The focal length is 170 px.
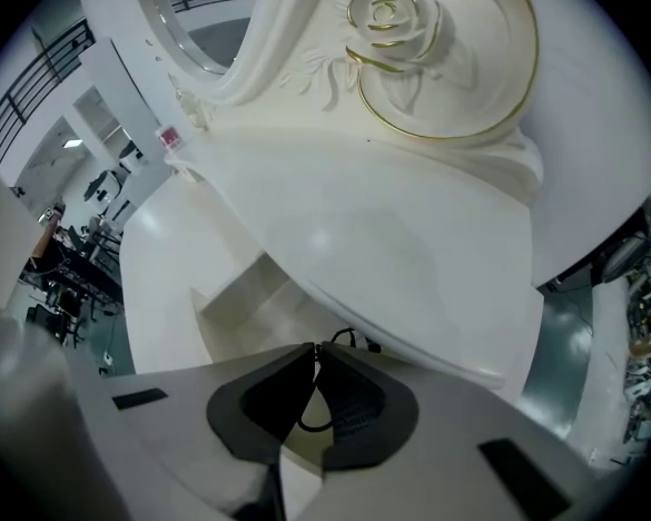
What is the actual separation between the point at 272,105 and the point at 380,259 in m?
0.235

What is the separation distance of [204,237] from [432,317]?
327mm

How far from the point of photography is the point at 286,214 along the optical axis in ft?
0.363

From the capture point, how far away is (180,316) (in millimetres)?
189

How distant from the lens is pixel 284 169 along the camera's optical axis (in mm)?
139

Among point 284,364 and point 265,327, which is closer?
point 284,364

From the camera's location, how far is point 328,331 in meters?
0.146

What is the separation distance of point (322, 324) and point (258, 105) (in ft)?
0.959

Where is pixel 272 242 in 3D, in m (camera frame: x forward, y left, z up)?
(0.102, 0.033, 0.011)

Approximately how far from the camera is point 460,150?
3.48 inches

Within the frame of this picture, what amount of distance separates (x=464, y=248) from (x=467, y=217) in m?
0.024

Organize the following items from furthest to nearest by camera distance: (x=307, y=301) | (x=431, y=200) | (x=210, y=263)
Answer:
(x=210, y=263) → (x=307, y=301) → (x=431, y=200)

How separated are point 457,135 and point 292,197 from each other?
0.127 meters

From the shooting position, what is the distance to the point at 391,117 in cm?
10.2

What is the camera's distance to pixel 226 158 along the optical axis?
188mm

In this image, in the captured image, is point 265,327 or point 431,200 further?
point 265,327

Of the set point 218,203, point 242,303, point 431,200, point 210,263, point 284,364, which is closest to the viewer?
point 284,364

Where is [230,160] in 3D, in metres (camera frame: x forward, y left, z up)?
(0.180, 0.122, 0.129)

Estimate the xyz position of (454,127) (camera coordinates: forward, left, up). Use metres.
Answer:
(0.079, -0.088, 0.089)

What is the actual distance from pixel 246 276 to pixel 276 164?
4.37 inches

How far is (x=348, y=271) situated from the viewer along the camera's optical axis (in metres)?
0.083

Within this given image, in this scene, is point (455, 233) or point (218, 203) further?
point (218, 203)

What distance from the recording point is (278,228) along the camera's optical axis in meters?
0.106
